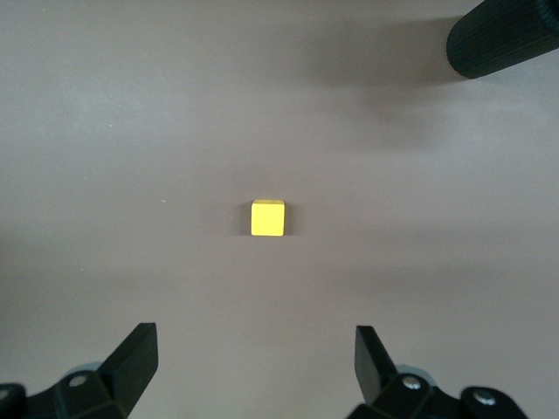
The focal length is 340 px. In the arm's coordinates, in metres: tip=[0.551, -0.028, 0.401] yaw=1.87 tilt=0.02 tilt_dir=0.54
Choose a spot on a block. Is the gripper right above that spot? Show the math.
Block: pixel (267, 219)
Spot straight below the gripper: (271, 218)
Error right in the image: about -0.005 m
Error up in the image: about -0.002 m
Image right, in the arm's axes = (cos(yaw), sin(yaw)) = (cos(1.87), sin(1.87)) = (-0.295, 0.956)
Image up, in the arm's axes = (-sin(yaw), cos(yaw)) = (-0.956, -0.295)
Move = error right * image right + error up * image up = -0.005 * (-0.295, 0.956) + (-0.002) * (-0.956, -0.295) = (0.003, -0.004) m
Goal = tip + move = (0.551, -0.028) + (0.003, -0.004) = (0.554, -0.032) m
Length of the move = sqrt(0.003^2 + (-0.004)^2) = 0.005 m
Lined up (within 0.02 m)? 0.005 < 0.02, so yes
